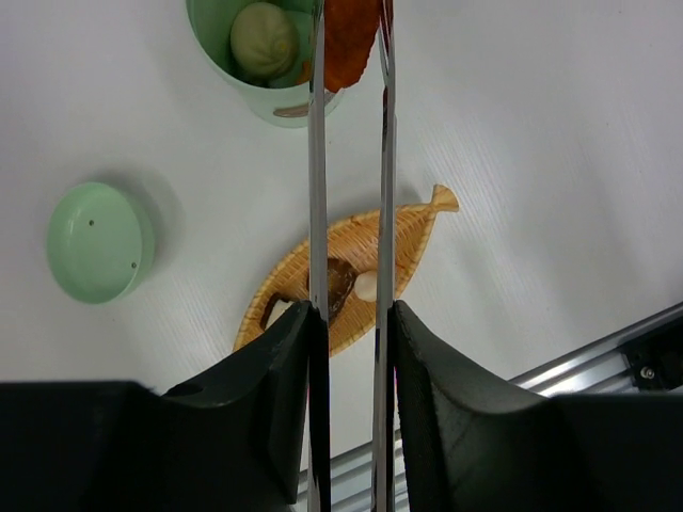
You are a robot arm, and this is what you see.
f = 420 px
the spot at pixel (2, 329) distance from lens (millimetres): 424
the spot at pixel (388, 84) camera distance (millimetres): 401
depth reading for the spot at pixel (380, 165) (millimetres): 414
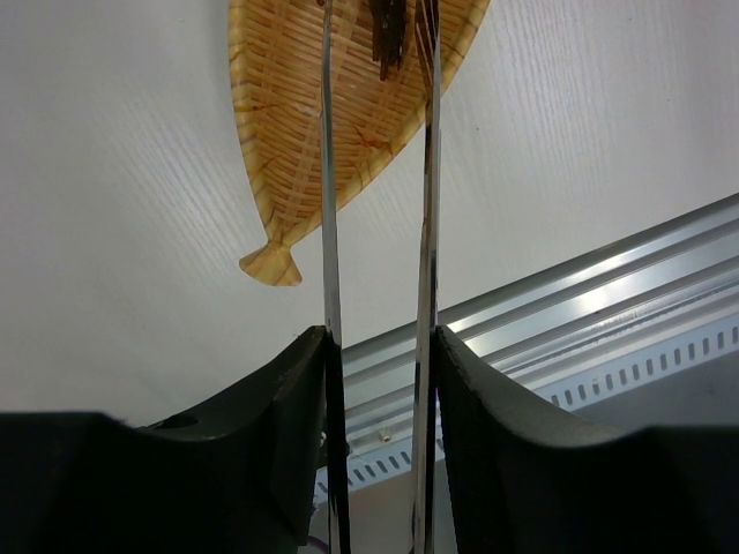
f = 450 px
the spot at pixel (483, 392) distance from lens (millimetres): 89
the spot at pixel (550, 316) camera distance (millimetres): 325
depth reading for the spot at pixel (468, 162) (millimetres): 265
